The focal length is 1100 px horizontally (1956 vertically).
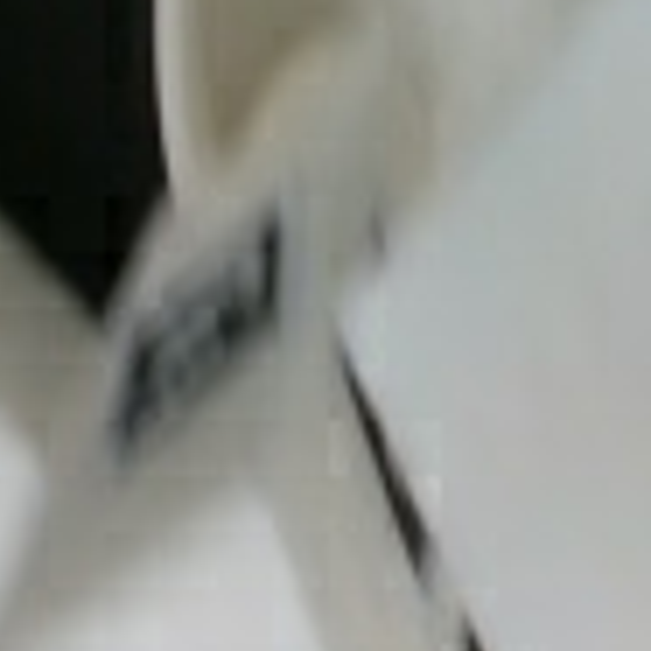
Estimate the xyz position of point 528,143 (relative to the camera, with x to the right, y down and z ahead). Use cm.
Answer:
(1.7, -0.9, 9.2)

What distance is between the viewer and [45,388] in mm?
179

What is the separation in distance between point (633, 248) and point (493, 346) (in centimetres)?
1.3

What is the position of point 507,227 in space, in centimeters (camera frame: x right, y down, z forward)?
(1.5, -0.5, 9.4)

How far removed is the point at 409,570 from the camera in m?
0.129

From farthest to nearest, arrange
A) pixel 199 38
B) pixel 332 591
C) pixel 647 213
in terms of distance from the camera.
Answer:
1. pixel 199 38
2. pixel 332 591
3. pixel 647 213

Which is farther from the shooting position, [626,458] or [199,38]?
[199,38]

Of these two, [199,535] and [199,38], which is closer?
[199,535]

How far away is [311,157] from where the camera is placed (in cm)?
14.3

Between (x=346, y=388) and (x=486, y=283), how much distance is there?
0.098 ft

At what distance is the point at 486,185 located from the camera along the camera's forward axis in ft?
0.307

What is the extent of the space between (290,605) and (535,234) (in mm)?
31

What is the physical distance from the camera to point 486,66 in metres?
0.178

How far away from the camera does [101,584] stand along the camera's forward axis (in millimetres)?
110

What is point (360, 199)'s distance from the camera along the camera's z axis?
137 millimetres

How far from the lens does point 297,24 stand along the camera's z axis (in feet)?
0.569

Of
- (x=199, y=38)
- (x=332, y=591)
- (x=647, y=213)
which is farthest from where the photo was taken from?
(x=199, y=38)

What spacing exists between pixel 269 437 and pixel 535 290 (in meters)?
0.027

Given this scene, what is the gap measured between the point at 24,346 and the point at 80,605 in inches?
2.98

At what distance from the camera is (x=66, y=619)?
110 millimetres

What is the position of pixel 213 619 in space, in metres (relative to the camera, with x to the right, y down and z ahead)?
(-0.010, 0.015, 0.107)
